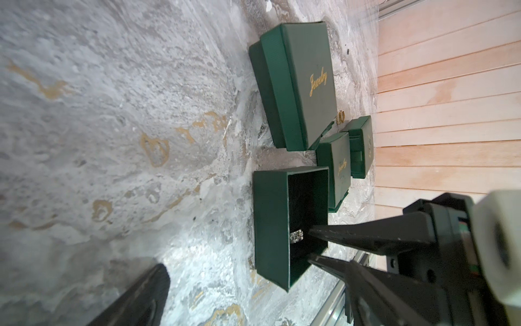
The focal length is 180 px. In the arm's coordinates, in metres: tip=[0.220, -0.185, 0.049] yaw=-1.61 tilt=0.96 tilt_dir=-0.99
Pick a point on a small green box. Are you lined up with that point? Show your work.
Small green box: pixel (333, 154)
Where the gripper would land if lowered straight down: (213, 250)
Gap right in the picture ~ 0.166 m
Gap up in the picture ~ 0.068 m
Picture right, in the arm's axes = (cos(yaw), sin(yaw)) = (cos(-1.61), sin(-1.61)) = (-0.039, -0.999)
Picture up, in the arm's axes = (-sin(yaw), cos(yaw)) = (0.999, -0.039)
Move = gap right * picture right + gap up * picture up = 0.166 * (-0.039, -0.999) + 0.068 * (0.999, -0.039) = (0.061, -0.168) m
New position = tip + move = (0.220, -0.185) + (0.061, -0.168) = (0.281, -0.353) m
Distance to move = sqrt(0.061**2 + (-0.168)**2) = 0.179 m
Lined up (within 0.02 m)? 0.179 >= 0.02, so no
